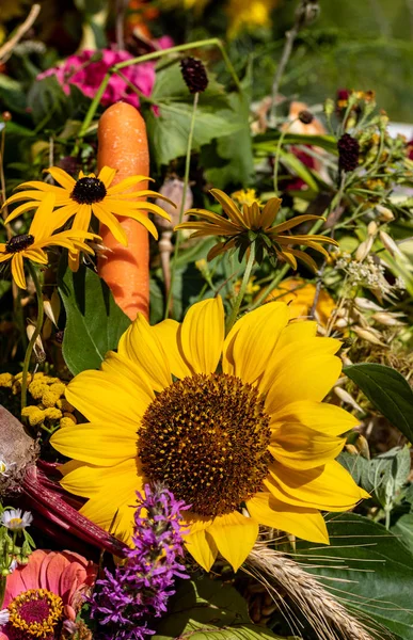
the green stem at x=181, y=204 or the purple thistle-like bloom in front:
The purple thistle-like bloom
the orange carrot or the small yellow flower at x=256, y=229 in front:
The small yellow flower
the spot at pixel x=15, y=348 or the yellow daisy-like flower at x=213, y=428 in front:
The yellow daisy-like flower at x=213, y=428
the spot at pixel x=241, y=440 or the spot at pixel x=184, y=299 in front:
The spot at pixel x=241, y=440
